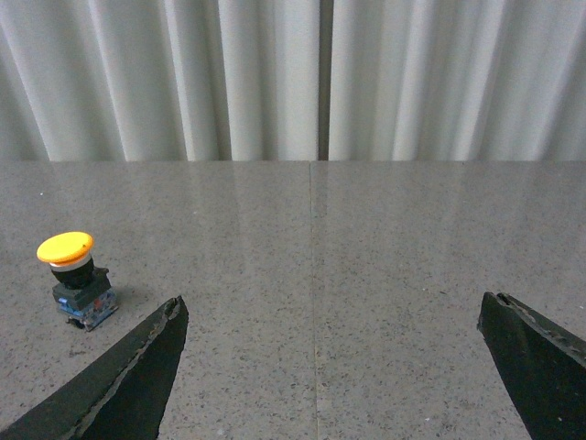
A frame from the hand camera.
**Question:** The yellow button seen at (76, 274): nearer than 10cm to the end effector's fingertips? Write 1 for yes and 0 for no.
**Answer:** 0

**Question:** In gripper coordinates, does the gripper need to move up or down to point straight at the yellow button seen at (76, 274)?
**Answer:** down

